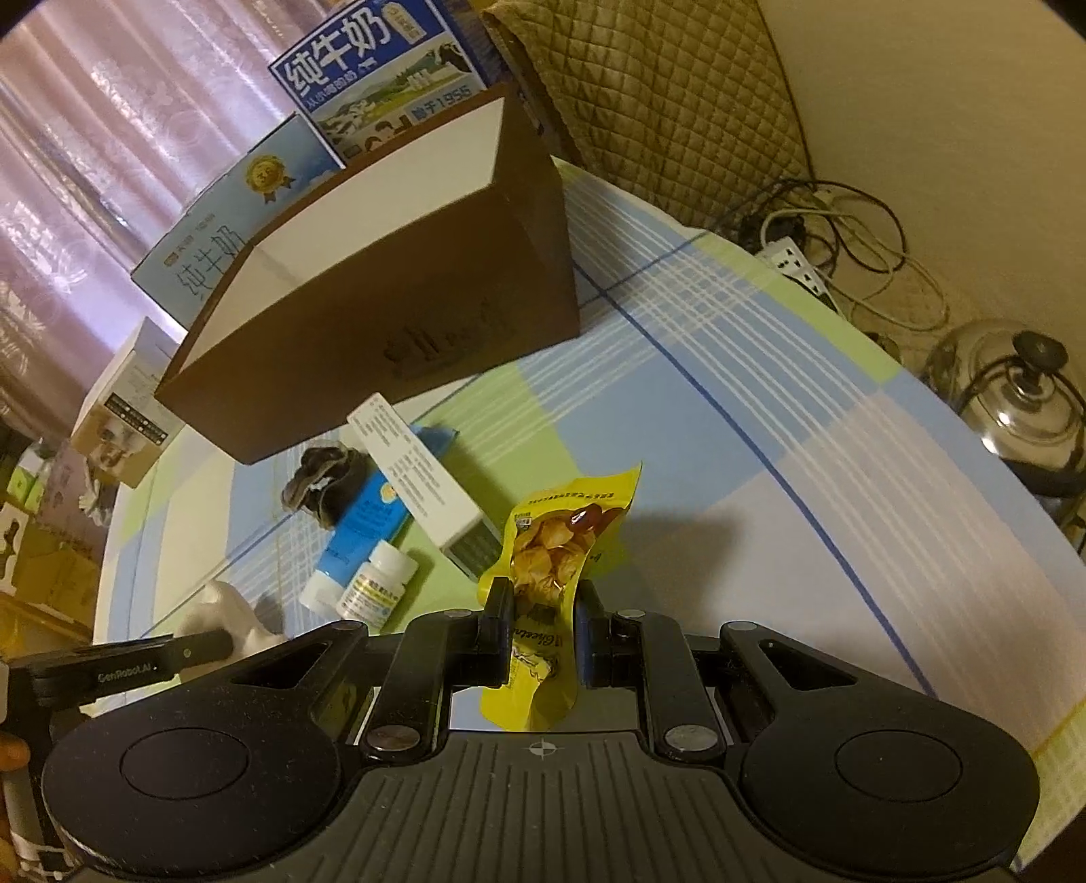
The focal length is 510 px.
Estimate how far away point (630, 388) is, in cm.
27.7
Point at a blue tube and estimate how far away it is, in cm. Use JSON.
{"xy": [375, 516], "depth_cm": 30.0}
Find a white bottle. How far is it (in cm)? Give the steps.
Position in the image: (375, 589)
Edge pixels: (355, 574), (399, 601)
Span in the image = sqrt((399 - 355)^2 + (601 - 574)^2) = 52 px
Physical span ≈ 2.7 cm
Depth = focal length * physical span / span in the image = 510 * 2.7 / 52 = 26.5 cm
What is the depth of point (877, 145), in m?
0.53
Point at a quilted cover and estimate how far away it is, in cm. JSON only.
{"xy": [672, 99], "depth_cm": 58.4}
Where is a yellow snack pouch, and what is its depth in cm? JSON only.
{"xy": [563, 528], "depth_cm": 14.2}
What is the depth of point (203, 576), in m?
0.38
